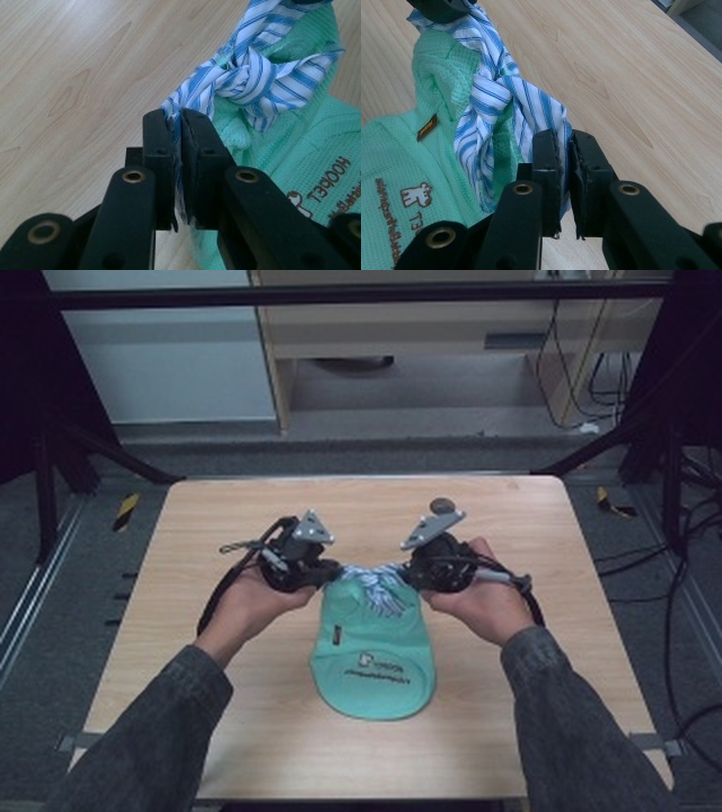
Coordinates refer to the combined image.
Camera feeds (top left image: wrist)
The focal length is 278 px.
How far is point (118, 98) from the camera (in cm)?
26.1
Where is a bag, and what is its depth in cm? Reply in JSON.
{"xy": [333, 156], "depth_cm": 21.2}
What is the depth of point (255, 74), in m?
0.105
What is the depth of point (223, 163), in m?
0.075
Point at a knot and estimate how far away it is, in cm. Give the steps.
Location: (244, 81)
Edges: (232, 100), (261, 57)
Size in pixels = sqrt((261 - 232)**2 + (100 - 57)**2) = 52 px
Real size ~ 2.0 cm
Depth = focal length * real size / size in pixels = 278 * 2.0 / 52 = 10.7 cm
